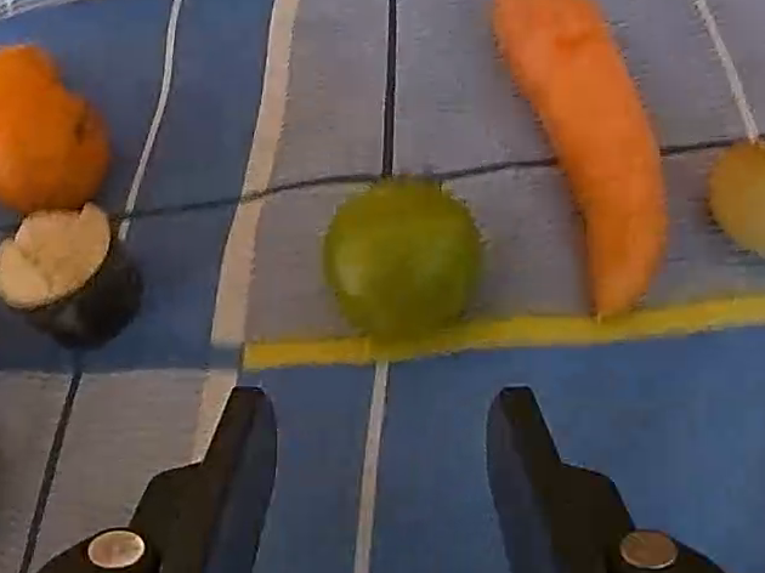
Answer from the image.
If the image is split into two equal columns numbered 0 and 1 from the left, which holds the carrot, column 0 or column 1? Column 1
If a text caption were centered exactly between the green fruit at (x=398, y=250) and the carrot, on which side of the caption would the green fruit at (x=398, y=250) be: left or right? Left
